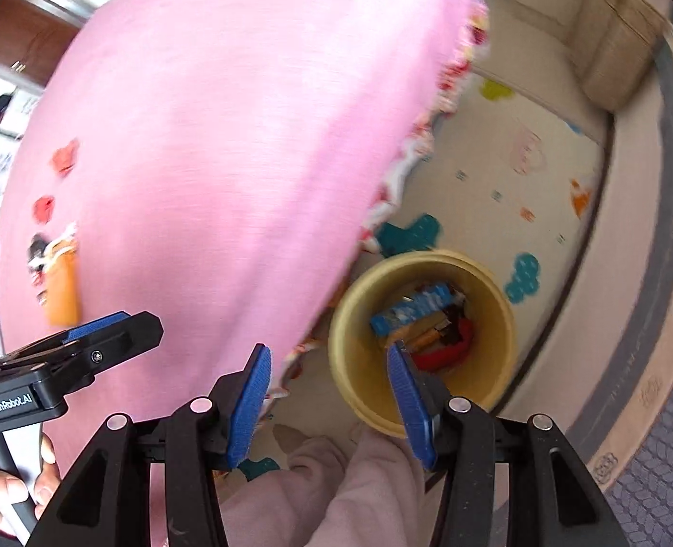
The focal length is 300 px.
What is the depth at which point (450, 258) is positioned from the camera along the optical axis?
400mm

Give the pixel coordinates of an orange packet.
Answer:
[62, 290]

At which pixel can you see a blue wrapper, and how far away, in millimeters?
[416,309], 578 millimeters

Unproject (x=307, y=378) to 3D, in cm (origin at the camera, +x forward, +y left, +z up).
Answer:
(72.9, 7.4, -27.2)

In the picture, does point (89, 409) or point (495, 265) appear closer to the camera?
point (89, 409)

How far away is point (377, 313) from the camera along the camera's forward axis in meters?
0.608

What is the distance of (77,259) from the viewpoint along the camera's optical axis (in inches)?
12.25

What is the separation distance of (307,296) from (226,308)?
124mm

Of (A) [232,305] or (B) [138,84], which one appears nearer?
(A) [232,305]

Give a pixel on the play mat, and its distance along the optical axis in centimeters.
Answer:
(495,184), 62.3 centimeters

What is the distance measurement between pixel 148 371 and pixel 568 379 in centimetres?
62.2

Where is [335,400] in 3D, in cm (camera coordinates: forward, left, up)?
(70.6, 0.0, -32.3)

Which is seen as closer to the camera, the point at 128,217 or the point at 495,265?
the point at 128,217

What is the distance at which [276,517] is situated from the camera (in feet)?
1.308

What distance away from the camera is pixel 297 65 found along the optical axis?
8.45 inches

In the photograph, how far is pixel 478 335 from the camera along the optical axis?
0.558 m

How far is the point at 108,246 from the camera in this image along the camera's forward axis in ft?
0.915

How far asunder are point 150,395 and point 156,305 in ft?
0.346

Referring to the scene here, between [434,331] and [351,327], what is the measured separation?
0.228m

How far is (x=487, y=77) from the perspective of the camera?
2.071 ft
